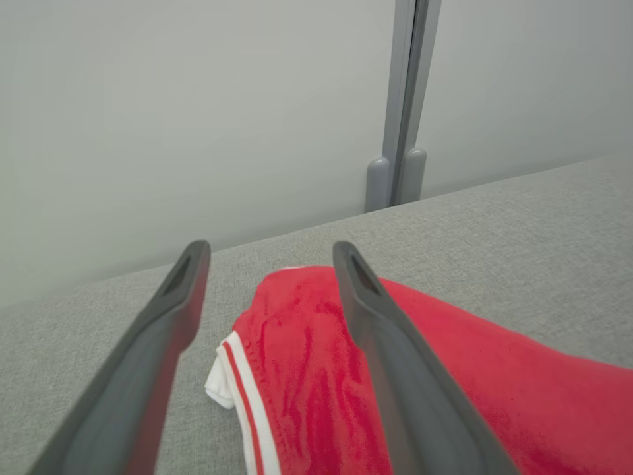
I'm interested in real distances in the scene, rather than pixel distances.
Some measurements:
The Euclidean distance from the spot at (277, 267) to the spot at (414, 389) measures 207 millimetres.
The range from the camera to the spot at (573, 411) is 152 millimetres.
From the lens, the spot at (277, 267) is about 264 millimetres away.
